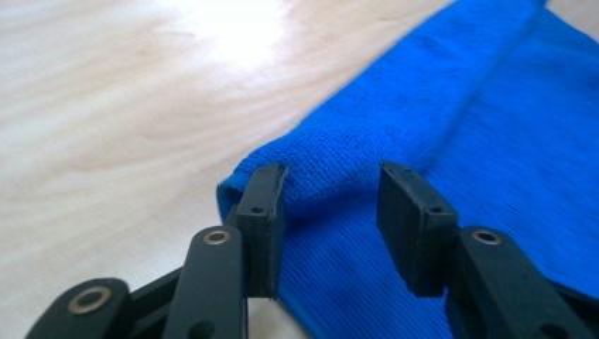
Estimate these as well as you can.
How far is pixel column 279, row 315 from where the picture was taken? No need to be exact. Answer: 11 cm.
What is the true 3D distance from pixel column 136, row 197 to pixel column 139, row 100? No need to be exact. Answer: 5 cm.
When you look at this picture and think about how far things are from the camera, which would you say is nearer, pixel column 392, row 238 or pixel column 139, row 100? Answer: Pixel column 392, row 238.
